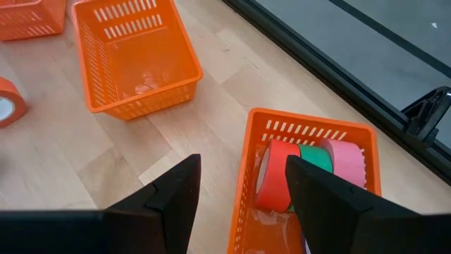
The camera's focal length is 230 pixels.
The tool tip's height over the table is 5.4 inches.
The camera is 9.6 inches above the table.
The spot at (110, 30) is 0.7 inches above the table.
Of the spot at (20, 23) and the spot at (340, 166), the spot at (340, 166) is higher.
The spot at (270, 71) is 0.0 inches above the table.
